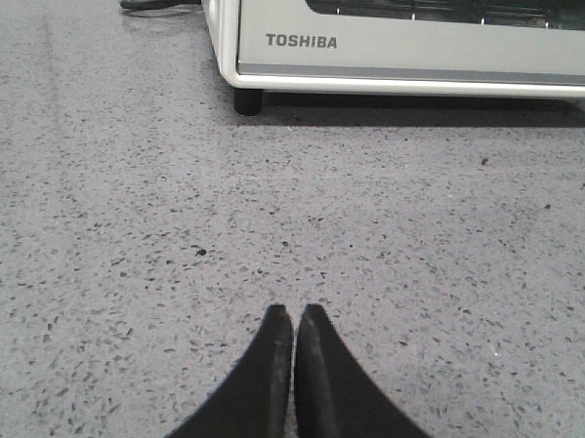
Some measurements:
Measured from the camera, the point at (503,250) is 21 centimetres away.
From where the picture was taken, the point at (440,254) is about 21 centimetres away.
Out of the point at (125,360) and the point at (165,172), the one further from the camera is the point at (165,172).
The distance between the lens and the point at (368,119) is 31 centimetres.
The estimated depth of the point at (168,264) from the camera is 19 centimetres.
